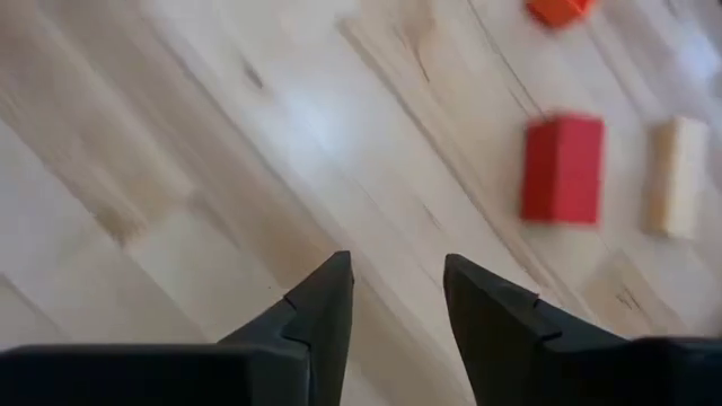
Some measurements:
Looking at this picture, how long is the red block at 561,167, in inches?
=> 2.3 inches
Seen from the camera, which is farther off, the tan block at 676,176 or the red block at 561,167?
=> The tan block
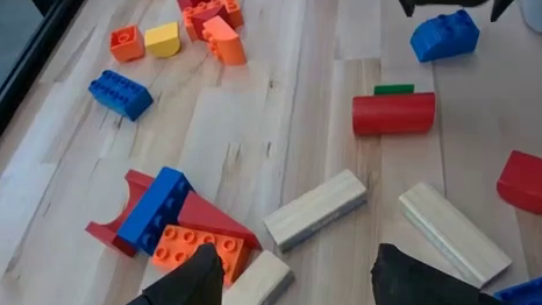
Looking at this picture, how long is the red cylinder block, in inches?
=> 2.4 inches
